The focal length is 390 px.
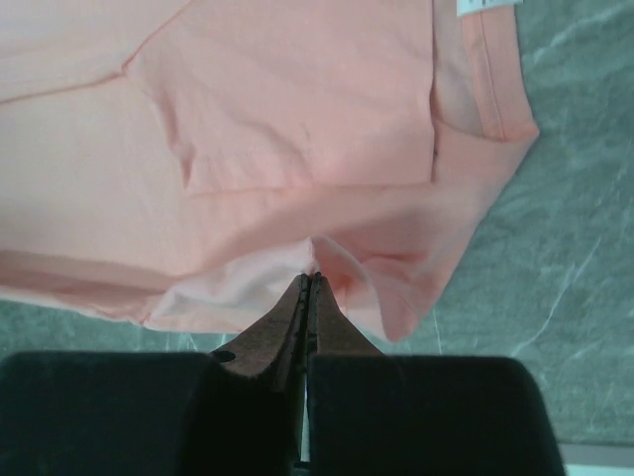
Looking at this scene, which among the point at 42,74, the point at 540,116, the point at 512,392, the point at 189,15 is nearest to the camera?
the point at 512,392

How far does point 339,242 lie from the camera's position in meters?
0.275

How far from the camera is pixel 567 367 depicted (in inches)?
10.57

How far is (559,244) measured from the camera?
0.245m

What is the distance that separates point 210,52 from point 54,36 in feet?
0.408

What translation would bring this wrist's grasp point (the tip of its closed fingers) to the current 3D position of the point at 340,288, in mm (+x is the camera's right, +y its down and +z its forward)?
(13, 7, 42)

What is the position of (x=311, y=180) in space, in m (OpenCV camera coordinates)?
(-0.009, -0.038, 0.270)

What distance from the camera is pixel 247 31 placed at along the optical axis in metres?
0.250

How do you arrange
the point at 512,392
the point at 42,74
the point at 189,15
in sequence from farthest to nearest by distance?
the point at 42,74 → the point at 189,15 → the point at 512,392

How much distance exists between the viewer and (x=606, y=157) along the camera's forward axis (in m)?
0.225

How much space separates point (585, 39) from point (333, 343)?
23.1 centimetres

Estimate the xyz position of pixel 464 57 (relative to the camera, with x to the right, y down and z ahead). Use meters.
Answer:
(0.081, -0.105, 0.227)

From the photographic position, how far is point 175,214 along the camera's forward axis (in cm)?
30.3

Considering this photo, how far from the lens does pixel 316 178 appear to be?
0.268 meters

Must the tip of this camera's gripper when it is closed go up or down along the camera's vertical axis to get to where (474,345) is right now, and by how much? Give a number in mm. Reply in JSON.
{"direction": "down", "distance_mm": 61}

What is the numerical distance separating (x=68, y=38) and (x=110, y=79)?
41mm

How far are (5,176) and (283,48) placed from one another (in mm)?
270

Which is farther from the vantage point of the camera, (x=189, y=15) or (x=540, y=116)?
(x=189, y=15)

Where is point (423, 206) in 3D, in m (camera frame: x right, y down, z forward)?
(0.064, -0.019, 0.256)

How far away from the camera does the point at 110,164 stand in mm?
303

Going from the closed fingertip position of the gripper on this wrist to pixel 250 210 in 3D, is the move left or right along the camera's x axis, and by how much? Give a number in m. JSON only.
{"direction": "left", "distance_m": 0.050}

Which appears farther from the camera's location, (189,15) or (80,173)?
(80,173)

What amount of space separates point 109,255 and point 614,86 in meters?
0.378

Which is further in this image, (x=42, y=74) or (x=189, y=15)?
(x=42, y=74)

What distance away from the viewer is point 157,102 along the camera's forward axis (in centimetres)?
27.8

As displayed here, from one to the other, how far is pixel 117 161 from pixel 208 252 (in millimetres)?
100

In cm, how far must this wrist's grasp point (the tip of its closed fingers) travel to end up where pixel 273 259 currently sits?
5.5
